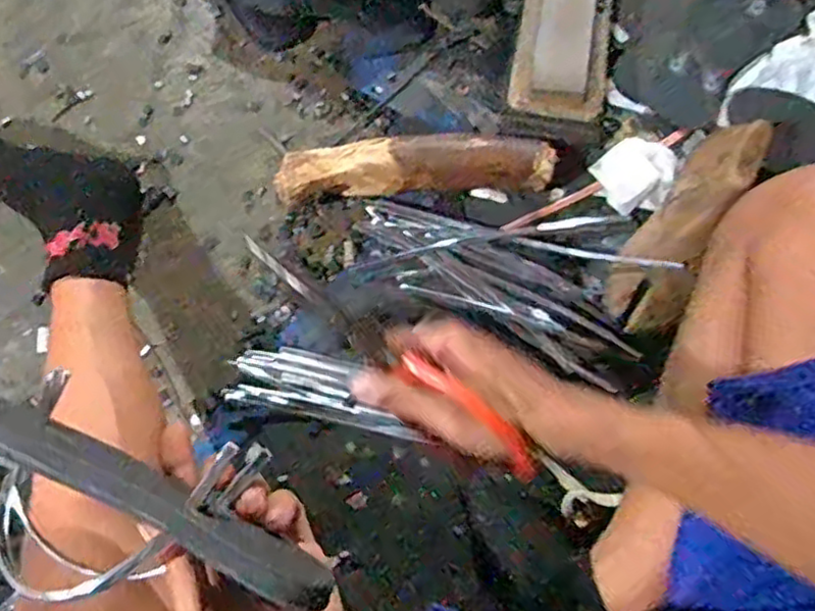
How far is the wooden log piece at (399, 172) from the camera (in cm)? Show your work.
Endpoints: (274, 178), (559, 158)
True span ≈ 28.4 cm
Span in the image = √((559 − 274)² + (178 − 158)²) = 286 px
Focal length ≈ 680 px
Distance from the camera = focal length × true span / span in the image = 680 × 28.4 / 286 = 67.5 cm
